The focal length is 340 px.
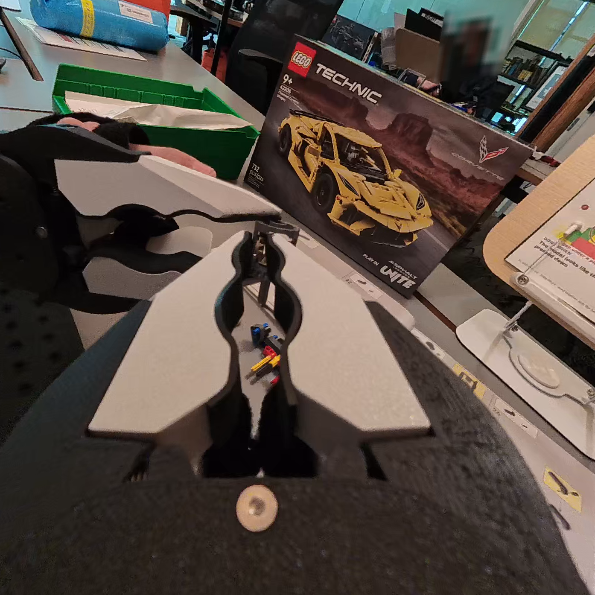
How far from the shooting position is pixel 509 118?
3333 mm

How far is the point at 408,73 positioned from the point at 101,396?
247.9 cm

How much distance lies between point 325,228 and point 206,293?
540 millimetres

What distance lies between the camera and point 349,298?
0.10 meters

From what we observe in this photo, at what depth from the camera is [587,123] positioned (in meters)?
2.95

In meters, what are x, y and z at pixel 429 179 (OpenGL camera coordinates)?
(0.184, 0.172, -0.502)

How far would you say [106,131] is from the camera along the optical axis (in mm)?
148

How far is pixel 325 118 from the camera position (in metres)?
0.54

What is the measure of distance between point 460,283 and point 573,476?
34.9 centimetres

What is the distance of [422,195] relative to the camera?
515 millimetres

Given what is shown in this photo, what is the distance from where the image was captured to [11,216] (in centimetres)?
14.9

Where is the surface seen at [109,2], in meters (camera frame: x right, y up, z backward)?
(-0.562, 0.879, -0.900)

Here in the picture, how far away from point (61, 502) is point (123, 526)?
0.045 ft

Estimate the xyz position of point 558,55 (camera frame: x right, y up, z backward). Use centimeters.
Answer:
(246.2, 234.1, -338.9)

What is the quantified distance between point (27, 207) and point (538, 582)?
20.0 centimetres

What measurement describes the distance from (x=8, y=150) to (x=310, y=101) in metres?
0.50

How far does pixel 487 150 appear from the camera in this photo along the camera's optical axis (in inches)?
17.93

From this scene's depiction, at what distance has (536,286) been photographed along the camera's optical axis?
461mm
